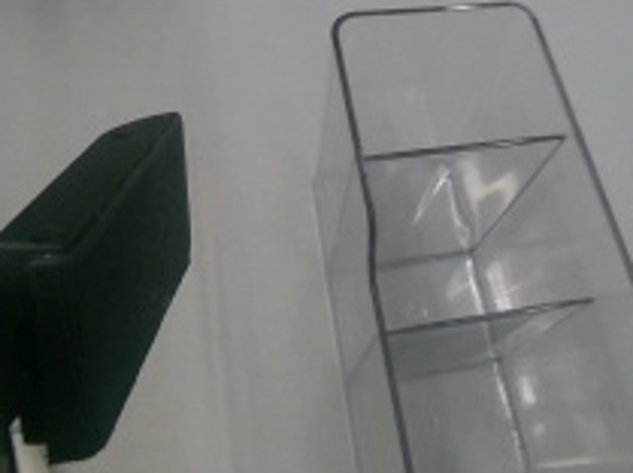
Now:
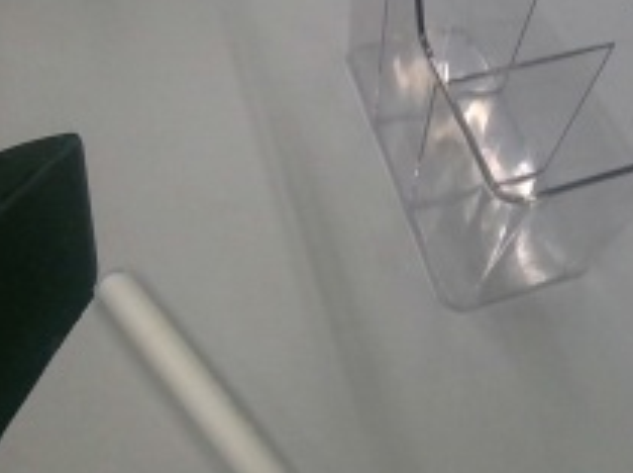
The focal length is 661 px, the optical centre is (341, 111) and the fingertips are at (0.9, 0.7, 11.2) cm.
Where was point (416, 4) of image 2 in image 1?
[369, 242]
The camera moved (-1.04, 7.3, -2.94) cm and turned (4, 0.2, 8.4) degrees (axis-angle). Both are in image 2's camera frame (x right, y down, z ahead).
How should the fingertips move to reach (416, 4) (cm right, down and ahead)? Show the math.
Same point in image 1: (369, 242)
Lens distortion: small
Corrected for the turn = (369, 242) rotated by (-4, -0.2, -8.4) degrees = (390, 285)
Disparity in y = 285 - 4 = 281 px
Pixels from centre = 285 - 111 = 174 px
Depth = (focal length * move down - pixels from centre * move ahead) / disparity = (661 * 7.3 - 174 * (-2.94)) / 281 = (4825.3 - (-511.56)) / 281 = 5336.86 / 281 = 19.0 cm
Right of the camera = (x - centre x) * depth / focal length = (416 - 341) * 19.0 / 661 = 2.2 cm
Down from the camera = (y - centre y) * depth / focal length = (4 - 111) * 19.0 / 661 = -3.1 cm
Offset = (right, down, depth) - fingertips = (2.2, -3.1, 19.0) - (0.9, 0.7, 11.2) = (1.3, -3.8, 7.8) cm
Between the fingers? no
